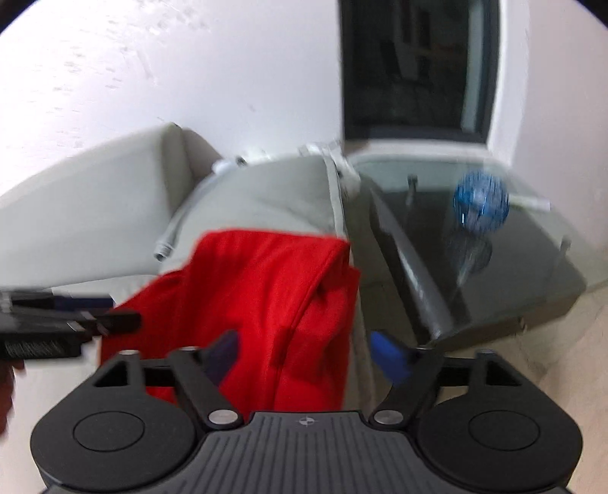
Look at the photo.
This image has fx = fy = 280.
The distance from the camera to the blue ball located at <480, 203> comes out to 35.4 cm.
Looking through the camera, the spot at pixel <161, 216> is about 45.6 cm away.
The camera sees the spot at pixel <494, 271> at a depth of 35.7 cm.
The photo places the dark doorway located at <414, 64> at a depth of 58.3 cm.
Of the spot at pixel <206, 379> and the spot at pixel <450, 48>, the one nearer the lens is the spot at pixel <206, 379>.
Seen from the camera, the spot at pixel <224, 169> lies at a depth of 51.7 cm.
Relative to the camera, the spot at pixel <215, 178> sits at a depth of 52.3 cm.
